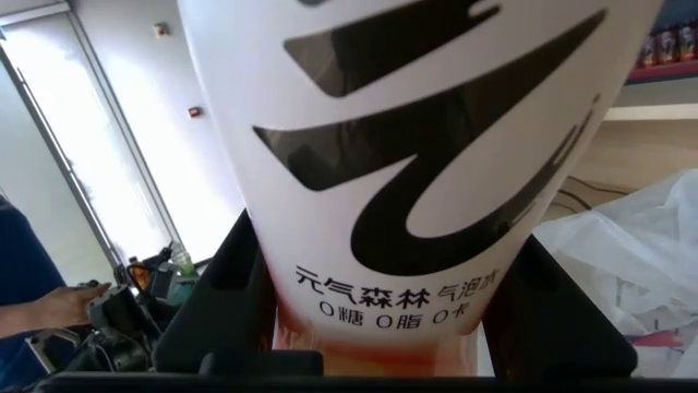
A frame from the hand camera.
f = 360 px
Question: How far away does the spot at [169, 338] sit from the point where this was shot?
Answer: 6.8 cm

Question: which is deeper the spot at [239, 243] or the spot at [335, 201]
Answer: The spot at [239, 243]

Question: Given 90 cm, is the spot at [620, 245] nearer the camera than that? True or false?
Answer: True

